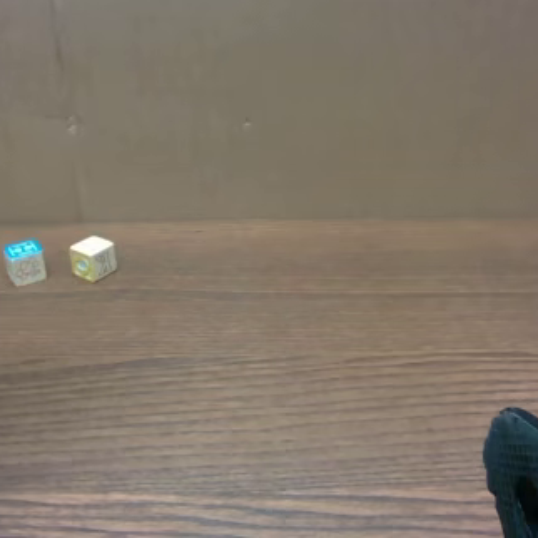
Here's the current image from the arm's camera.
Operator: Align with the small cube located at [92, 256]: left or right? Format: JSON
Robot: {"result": "left"}
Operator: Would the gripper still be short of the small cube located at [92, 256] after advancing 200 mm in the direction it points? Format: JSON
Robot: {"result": true}
